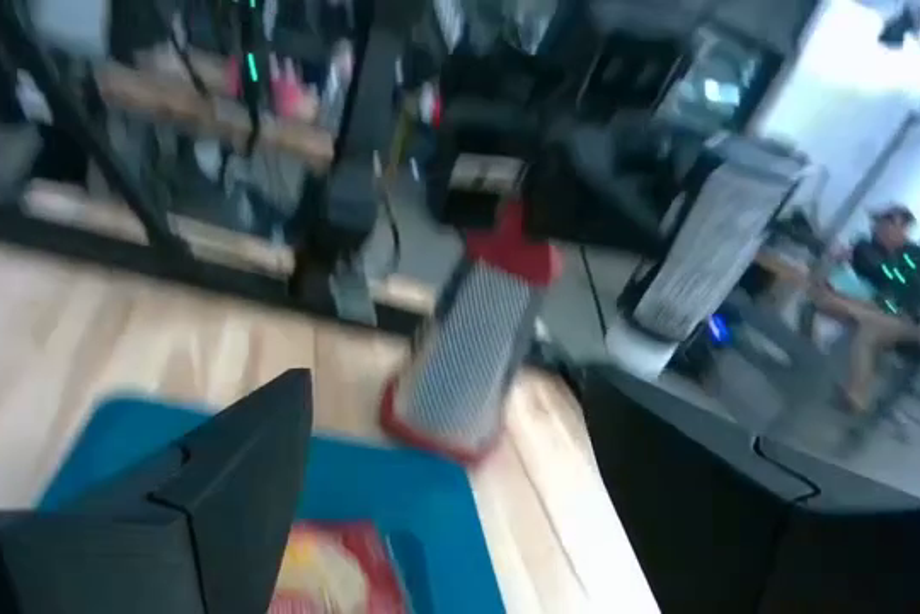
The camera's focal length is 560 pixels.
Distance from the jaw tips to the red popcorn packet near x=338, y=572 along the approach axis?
17.2cm

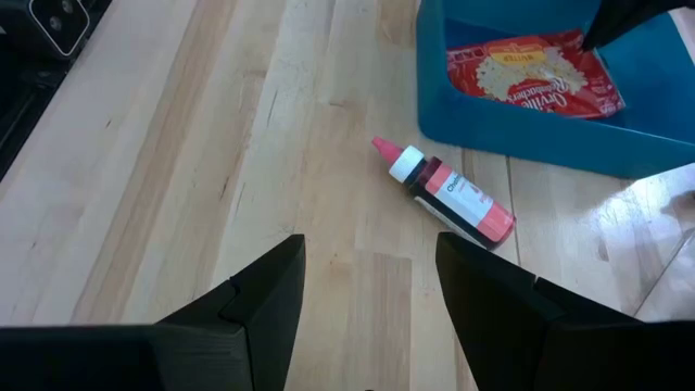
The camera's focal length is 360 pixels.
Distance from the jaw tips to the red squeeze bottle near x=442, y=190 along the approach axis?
13.9cm

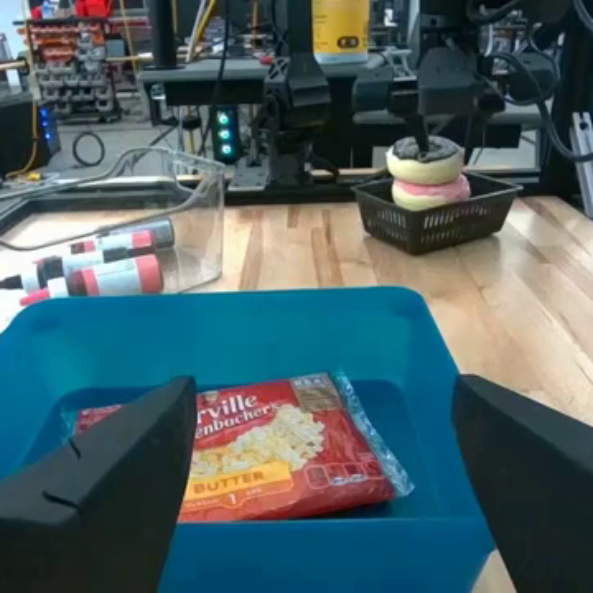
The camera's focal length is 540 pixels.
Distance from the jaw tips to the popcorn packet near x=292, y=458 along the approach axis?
13.8cm

